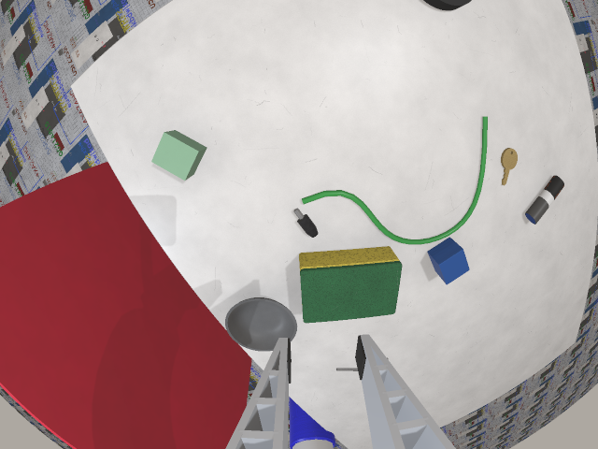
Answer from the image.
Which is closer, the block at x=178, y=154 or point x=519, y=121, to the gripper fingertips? the block at x=178, y=154
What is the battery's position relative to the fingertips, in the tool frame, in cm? right 29.7 cm, up 3.2 cm, forward 16.2 cm
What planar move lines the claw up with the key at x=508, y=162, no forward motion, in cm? right 22.9 cm, up 7.0 cm
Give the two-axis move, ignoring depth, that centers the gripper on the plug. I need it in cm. left 0.3 cm, up 0.0 cm
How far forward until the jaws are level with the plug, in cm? ~16.0 cm
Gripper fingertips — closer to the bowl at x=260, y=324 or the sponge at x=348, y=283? the sponge
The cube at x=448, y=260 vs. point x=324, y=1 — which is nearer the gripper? the cube at x=448, y=260
